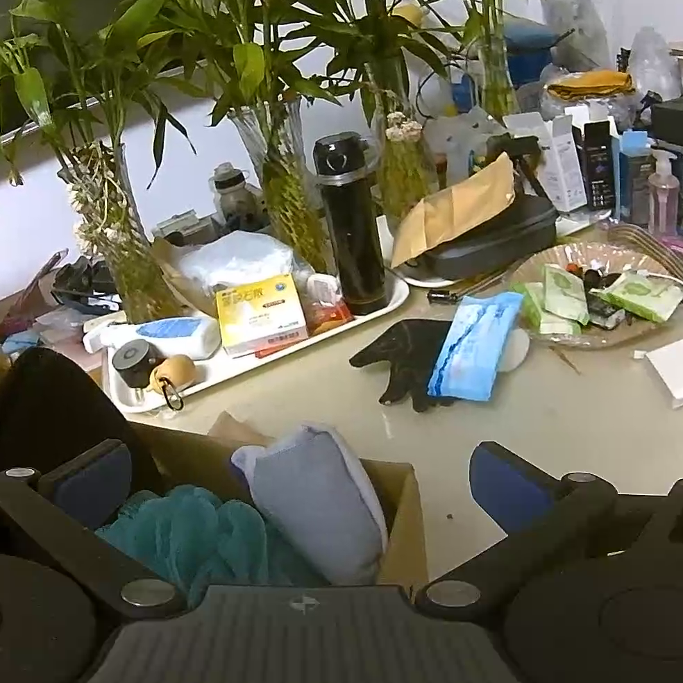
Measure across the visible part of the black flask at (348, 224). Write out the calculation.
Physical size ~ 6.5 cm
Edges: (326, 227), (376, 221)
Size in the image = sqrt((376 - 326)**2 + (227 - 221)**2) = 50 px
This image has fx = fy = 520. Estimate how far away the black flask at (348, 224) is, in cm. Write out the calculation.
Distance from the camera = focal length * physical size / size in the image = 520 * 6.5 / 50 = 67.6 cm
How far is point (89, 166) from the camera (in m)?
0.63
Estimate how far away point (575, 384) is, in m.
0.49
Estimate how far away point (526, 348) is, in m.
0.53
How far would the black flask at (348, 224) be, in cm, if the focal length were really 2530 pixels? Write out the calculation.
Distance from the camera = focal length * physical size / size in the image = 2530 * 6.5 / 50 = 328.9 cm
